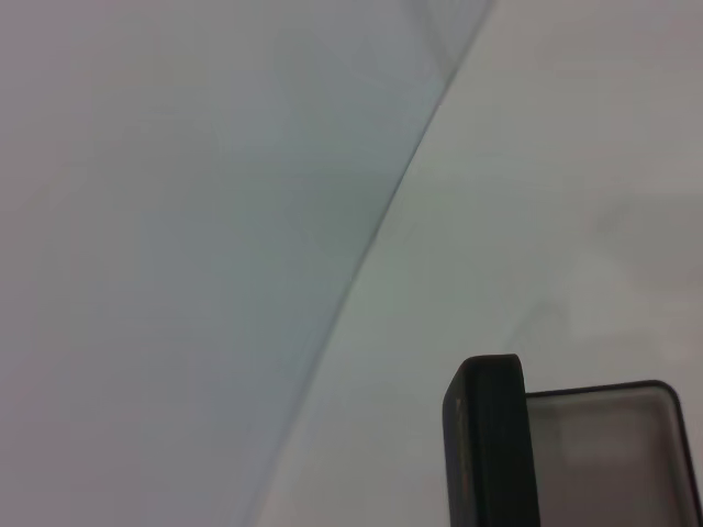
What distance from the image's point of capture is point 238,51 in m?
0.358

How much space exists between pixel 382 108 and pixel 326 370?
18.5 cm

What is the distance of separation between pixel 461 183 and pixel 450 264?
64 millimetres

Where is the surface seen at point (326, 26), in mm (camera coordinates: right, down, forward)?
(-10, -145, 406)

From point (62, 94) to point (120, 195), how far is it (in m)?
0.056

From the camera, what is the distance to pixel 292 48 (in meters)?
0.388

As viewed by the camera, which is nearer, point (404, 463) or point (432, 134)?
point (404, 463)

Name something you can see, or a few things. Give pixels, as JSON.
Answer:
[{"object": "case", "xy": [494, 449]}]

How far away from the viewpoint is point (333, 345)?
1.529ft

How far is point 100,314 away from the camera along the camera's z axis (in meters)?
0.339

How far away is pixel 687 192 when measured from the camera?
377 mm

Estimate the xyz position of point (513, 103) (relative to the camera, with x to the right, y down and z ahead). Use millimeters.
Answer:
(121, -116, 480)

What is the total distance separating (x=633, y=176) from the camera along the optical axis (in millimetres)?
400

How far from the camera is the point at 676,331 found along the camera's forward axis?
1.136 ft

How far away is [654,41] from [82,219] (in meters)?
0.368

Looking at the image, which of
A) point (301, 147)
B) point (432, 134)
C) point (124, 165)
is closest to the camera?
point (124, 165)

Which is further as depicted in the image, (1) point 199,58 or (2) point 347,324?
(2) point 347,324

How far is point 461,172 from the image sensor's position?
47.5cm
